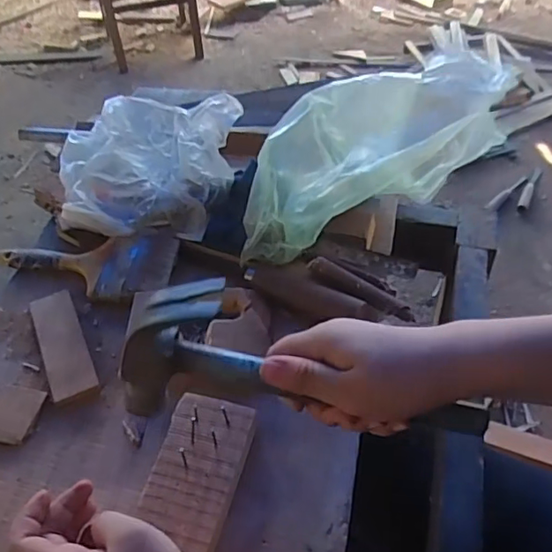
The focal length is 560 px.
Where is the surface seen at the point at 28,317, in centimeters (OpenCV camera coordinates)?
(-26.4, 4.5, 59.6)

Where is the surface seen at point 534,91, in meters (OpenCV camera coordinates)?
(1.069, -0.763, 2.304)

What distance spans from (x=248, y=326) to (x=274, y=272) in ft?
0.26

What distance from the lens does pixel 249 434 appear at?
1.530 feet

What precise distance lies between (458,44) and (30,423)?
8.729ft

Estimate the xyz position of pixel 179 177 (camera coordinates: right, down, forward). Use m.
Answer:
(-0.112, -0.114, 0.646)

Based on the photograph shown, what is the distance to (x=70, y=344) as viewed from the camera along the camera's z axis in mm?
567

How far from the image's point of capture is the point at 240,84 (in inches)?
100.69

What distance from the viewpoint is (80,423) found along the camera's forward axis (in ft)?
1.67

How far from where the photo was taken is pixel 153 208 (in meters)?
0.65

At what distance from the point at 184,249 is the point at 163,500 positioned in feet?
0.96

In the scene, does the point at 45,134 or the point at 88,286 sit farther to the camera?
the point at 45,134

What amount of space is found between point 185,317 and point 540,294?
56.24 inches

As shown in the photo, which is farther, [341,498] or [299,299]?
[299,299]

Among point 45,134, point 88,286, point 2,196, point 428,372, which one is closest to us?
point 428,372

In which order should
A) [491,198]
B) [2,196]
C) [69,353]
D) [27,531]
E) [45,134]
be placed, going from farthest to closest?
[2,196] > [491,198] > [45,134] > [69,353] > [27,531]

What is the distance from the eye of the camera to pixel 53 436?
500mm

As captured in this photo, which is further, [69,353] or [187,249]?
[187,249]

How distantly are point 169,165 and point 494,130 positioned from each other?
15.04 inches

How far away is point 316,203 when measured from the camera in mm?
566

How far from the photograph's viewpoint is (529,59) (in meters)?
2.46

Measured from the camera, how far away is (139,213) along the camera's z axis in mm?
655

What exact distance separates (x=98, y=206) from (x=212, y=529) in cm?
39.2
